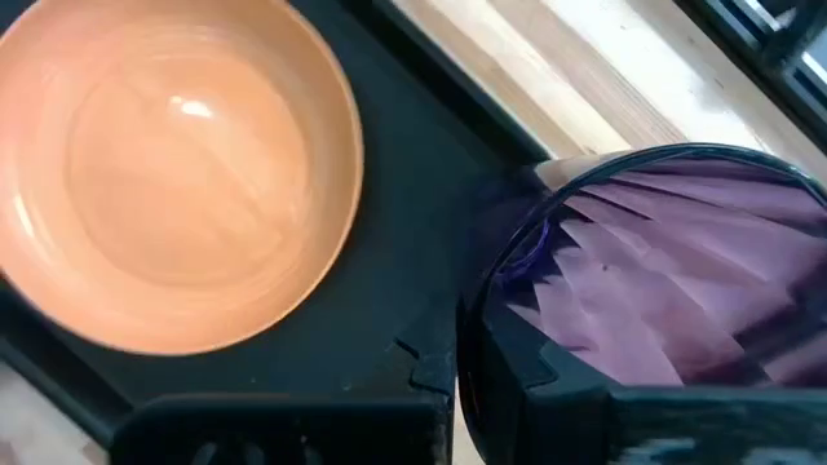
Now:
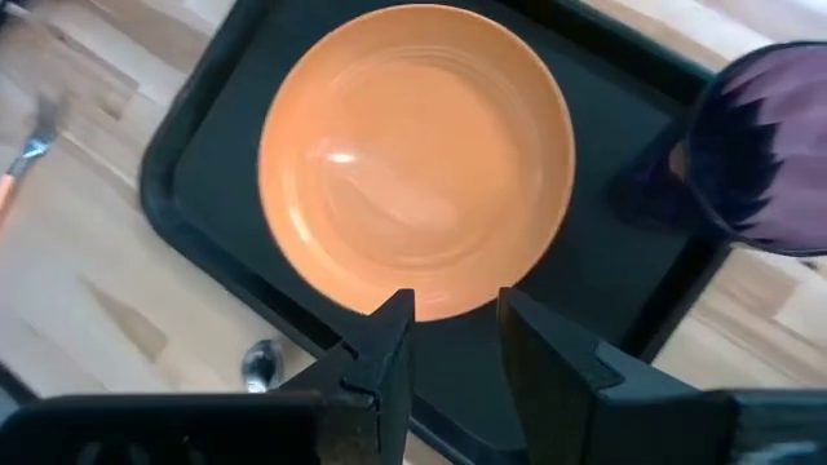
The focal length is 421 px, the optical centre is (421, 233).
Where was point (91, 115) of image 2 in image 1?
out of view
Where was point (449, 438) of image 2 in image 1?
out of view
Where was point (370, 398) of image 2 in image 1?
on the gripper
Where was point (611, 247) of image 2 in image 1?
[398, 298]
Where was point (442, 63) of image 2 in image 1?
[243, 50]
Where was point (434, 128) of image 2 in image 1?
[223, 126]
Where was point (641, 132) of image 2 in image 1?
[452, 179]
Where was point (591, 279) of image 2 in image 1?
[370, 329]
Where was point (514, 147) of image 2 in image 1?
[310, 169]
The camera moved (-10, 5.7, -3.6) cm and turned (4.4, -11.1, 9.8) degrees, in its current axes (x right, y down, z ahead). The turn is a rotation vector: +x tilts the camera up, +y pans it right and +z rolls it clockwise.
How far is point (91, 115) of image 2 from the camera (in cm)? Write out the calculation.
Match in image 1: out of view, so can't triangulate
Estimated depth ≈ 42.0 cm
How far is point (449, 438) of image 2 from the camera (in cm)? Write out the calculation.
Match in image 1: out of view, so can't triangulate
Estimated depth ≈ 33.8 cm
